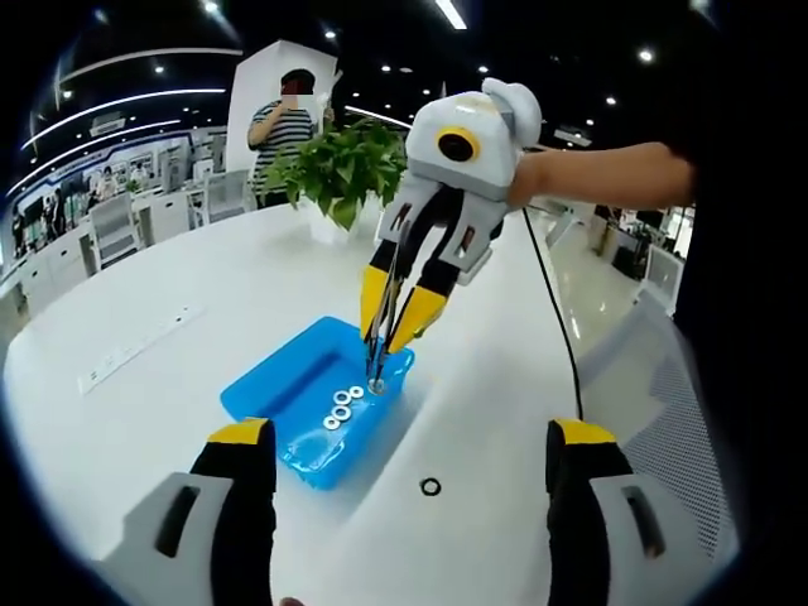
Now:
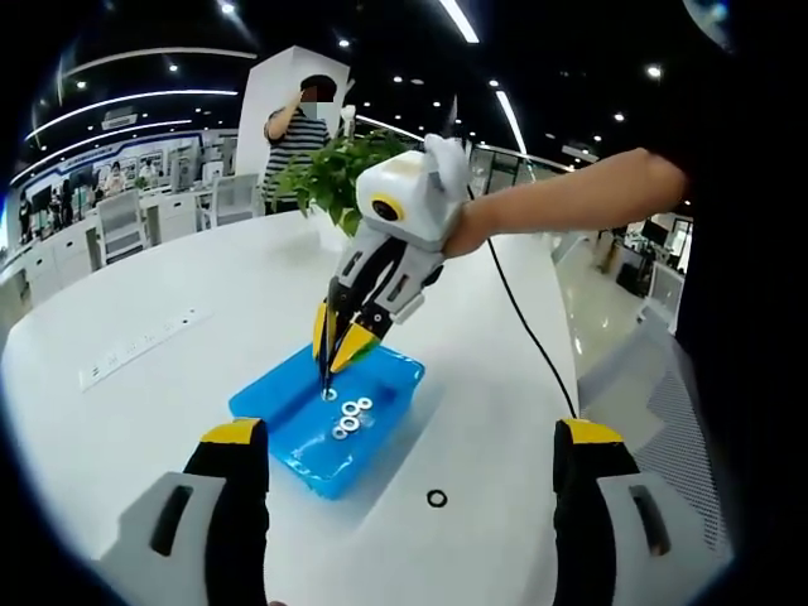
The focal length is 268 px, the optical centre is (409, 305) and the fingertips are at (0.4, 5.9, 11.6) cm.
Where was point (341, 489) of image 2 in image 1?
[334, 478]
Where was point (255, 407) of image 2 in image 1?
[247, 400]
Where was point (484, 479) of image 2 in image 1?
[479, 466]
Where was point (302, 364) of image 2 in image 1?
[293, 354]
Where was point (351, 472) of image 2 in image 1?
[344, 461]
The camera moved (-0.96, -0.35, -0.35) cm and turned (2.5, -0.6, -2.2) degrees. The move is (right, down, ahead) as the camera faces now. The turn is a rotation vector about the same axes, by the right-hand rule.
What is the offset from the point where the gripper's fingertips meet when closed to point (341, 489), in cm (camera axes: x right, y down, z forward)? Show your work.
Same point in image 1: (334, 478)
Lens distortion: too large to triangulate
Depth ≈ 17.9 cm
Right of the camera ≈ -5.7 cm
Down from the camera ≈ 15.3 cm
Offset = (right, down, depth) - fingertips = (-5.7, 15.3, 17.9) - (0.4, 5.9, 11.6) = (-6.1, 9.4, 6.3) cm
Is that point where the fingertips would close? no
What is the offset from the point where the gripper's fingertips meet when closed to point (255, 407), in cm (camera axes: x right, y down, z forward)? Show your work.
Same point in image 1: (247, 400)
Lens distortion: too large to triangulate
Depth ≈ 21.3 cm
Right of the camera ≈ -14.8 cm
Down from the camera ≈ 9.8 cm
Offset = (right, down, depth) - fingertips = (-14.8, 9.8, 21.3) - (0.4, 5.9, 11.6) = (-15.2, 3.9, 9.7) cm
Is that point where the fingertips would close? no
